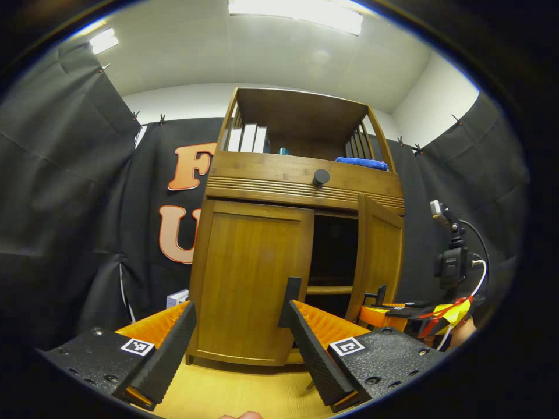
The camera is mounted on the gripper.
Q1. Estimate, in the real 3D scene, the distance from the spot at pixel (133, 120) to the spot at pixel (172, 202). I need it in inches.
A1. 29.6 inches

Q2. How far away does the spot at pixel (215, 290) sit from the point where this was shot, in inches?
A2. 15.4 inches

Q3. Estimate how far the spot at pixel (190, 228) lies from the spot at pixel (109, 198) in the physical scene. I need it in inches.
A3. 19.3 inches

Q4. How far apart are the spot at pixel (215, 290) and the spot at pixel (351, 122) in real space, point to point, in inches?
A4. 38.1 inches

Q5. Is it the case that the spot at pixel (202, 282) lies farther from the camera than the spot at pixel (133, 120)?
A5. no

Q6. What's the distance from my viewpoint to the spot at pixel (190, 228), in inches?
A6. 32.0 inches

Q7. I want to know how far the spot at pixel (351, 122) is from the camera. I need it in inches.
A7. 31.2 inches

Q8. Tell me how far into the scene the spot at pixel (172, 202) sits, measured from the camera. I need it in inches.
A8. 32.9 inches

